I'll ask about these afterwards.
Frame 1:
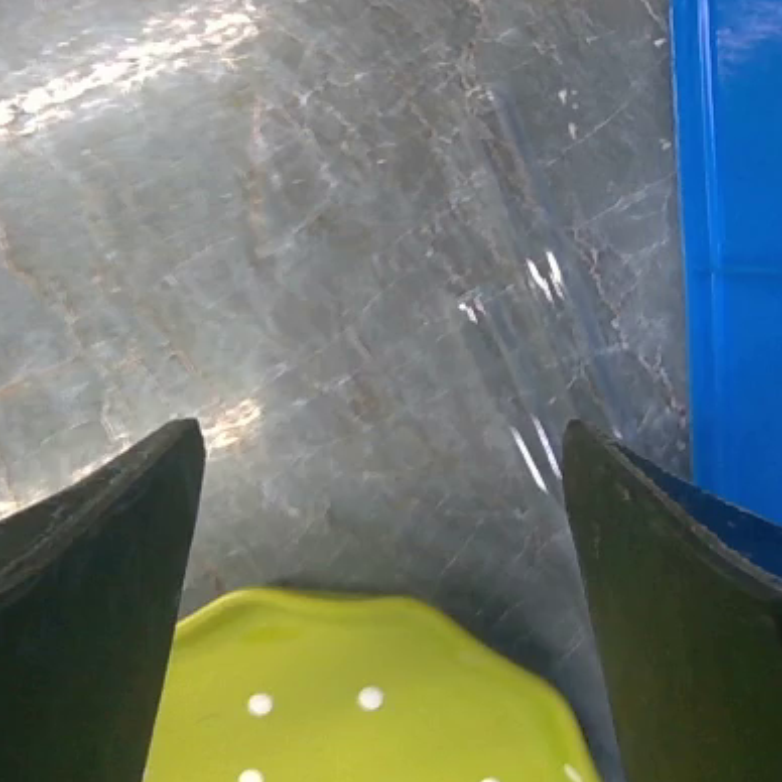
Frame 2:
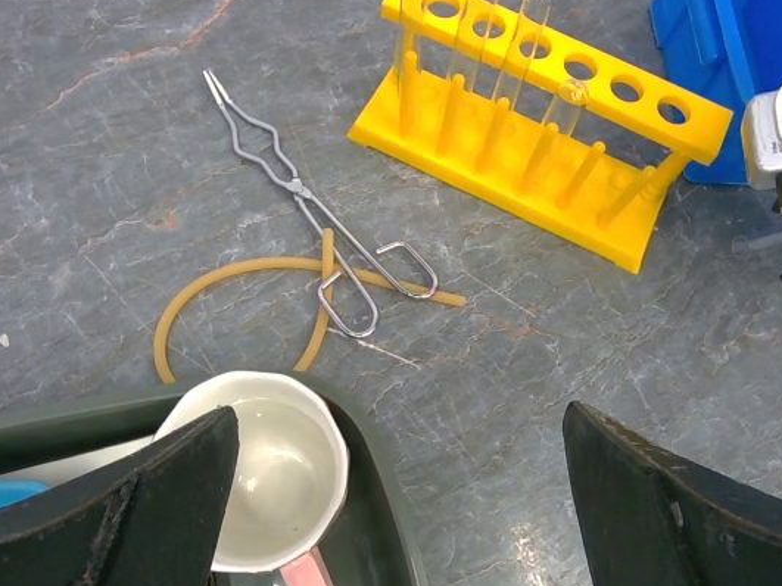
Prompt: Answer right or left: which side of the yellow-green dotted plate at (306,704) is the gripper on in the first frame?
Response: right

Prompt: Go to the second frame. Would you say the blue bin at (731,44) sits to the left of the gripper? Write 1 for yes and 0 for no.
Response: 0

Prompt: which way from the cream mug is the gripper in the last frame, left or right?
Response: right

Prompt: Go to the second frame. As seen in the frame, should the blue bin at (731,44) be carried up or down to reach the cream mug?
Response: down

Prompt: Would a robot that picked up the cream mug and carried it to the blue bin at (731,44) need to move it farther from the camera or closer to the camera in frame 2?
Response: farther

